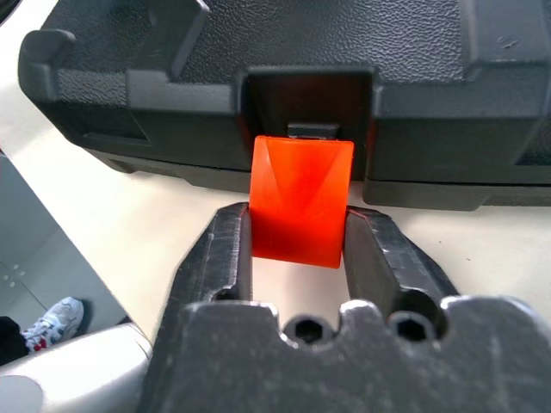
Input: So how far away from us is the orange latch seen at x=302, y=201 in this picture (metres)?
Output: 0.102 m
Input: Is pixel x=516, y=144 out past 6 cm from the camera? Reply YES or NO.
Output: YES
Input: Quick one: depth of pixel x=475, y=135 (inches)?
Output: 3.5 in
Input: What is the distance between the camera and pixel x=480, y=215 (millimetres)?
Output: 117 mm
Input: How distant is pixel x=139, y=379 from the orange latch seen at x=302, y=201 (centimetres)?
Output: 32.9 cm
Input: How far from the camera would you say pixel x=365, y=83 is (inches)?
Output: 3.7 in
